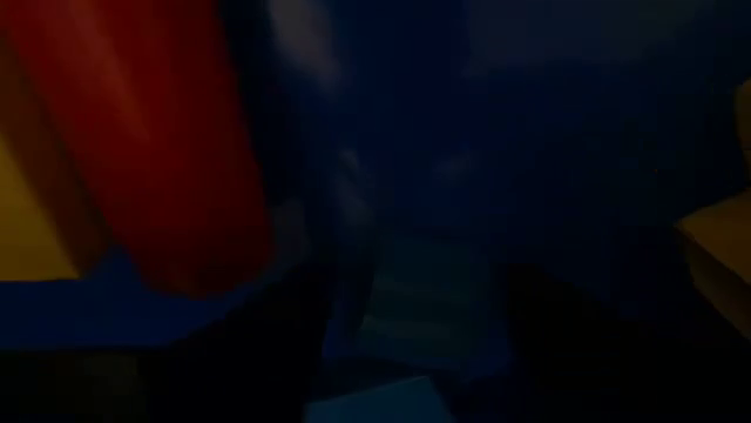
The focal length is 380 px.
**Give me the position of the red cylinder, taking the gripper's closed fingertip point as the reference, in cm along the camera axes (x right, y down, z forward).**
(-4.8, -4.1, -5.3)

